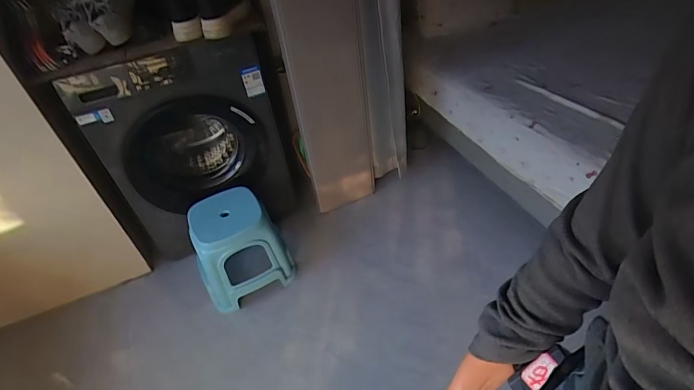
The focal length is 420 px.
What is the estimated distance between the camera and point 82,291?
5.226 feet

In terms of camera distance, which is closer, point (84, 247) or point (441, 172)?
point (84, 247)

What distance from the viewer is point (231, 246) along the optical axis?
1.405 m

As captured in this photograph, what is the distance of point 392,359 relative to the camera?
135.8 cm

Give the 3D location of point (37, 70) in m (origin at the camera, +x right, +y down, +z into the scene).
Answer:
(-0.831, -0.335, 1.164)

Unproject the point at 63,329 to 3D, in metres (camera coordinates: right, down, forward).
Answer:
(-1.021, 0.485, 1.565)

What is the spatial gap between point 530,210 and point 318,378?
3.510ft

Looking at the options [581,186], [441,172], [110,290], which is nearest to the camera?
[581,186]

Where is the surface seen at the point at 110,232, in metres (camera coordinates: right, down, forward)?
(-0.833, 0.132, 1.519)

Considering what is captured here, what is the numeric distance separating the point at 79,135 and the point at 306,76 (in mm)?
705

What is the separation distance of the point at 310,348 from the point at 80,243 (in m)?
0.879

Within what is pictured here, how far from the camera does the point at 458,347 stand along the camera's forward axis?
137.0cm

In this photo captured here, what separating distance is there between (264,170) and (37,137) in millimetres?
702

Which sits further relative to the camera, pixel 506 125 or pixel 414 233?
pixel 414 233

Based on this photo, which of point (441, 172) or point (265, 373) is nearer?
point (265, 373)

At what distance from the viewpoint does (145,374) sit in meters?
1.451

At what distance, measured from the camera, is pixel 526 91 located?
5.187 feet

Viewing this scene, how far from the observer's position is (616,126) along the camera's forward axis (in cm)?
127.5

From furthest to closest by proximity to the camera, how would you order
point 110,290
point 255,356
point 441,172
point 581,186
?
1. point 441,172
2. point 110,290
3. point 255,356
4. point 581,186

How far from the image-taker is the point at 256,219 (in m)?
1.505

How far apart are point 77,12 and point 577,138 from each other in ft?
4.988

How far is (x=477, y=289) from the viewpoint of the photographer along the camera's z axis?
60.35 inches

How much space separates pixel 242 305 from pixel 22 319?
0.767 m
